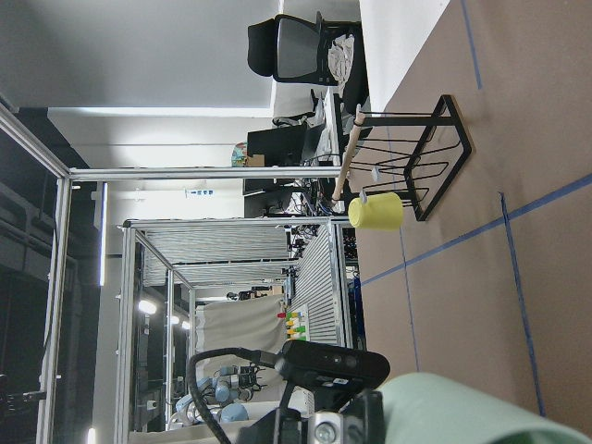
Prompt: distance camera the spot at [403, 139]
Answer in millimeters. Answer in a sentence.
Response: Measured from the camera, the spot at [403, 139] is 964mm away.

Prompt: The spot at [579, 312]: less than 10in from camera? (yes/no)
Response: no

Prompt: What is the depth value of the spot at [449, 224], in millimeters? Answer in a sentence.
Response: In this image, the depth of the spot at [449, 224] is roughly 768mm.

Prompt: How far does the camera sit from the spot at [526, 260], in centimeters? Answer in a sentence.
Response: In this image, the depth of the spot at [526, 260] is roughly 55.6cm.

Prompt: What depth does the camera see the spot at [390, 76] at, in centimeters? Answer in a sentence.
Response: The spot at [390, 76] sits 133.1cm from the camera.

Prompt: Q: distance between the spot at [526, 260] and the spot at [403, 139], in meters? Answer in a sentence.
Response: The actual distance between the spot at [526, 260] and the spot at [403, 139] is close to 0.474m.

